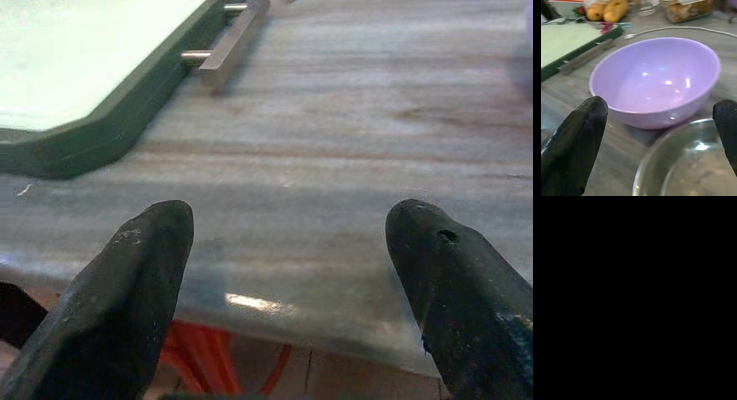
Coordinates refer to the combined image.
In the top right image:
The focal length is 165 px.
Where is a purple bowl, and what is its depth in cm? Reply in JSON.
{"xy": [656, 81], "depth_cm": 23.2}
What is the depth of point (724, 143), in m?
0.086
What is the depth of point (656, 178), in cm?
13.8
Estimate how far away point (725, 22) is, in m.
0.375
